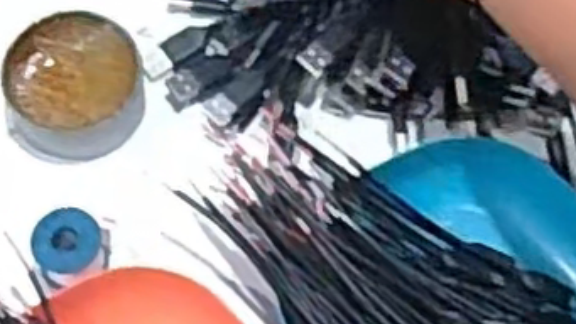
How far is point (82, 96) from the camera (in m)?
0.482
